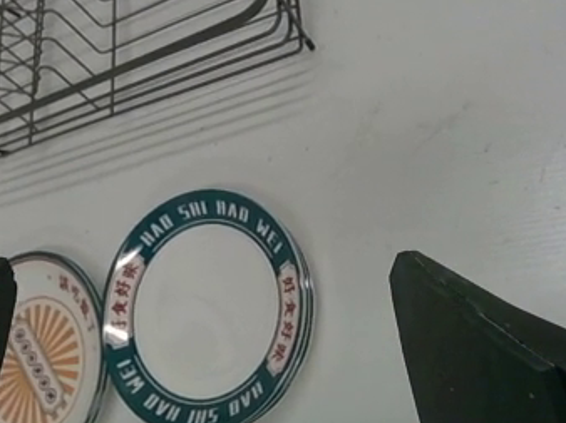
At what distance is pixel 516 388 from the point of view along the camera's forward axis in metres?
0.090

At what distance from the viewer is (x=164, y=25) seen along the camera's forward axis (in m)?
0.615

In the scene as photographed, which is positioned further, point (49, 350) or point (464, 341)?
point (49, 350)

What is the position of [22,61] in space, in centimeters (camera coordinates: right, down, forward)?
(-28.8, -16.6, 70.2)

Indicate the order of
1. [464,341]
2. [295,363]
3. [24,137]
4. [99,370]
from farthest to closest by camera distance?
[24,137] > [99,370] > [295,363] > [464,341]

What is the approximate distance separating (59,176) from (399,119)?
0.338 metres

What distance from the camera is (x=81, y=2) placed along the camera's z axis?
680 millimetres

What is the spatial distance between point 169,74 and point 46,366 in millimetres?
286

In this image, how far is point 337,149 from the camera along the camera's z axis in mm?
503

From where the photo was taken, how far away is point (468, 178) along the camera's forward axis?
45.3 centimetres

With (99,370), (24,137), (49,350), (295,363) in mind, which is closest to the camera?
(295,363)

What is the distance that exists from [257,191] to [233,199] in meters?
0.027

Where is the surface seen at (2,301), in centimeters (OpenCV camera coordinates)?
(-6.0, 2.0, 13.8)

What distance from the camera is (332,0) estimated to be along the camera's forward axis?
537 mm

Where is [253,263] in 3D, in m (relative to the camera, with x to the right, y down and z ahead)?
(-0.023, 0.039, 0.501)

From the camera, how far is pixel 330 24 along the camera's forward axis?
0.532 metres

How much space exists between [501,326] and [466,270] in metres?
0.349

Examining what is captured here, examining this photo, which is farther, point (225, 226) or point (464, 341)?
point (225, 226)

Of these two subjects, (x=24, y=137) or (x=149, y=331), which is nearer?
(x=149, y=331)

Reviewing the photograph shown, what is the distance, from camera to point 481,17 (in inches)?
18.74

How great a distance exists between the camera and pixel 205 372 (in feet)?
1.625

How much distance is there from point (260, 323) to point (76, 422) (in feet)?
0.610

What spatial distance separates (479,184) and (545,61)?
9.3 cm
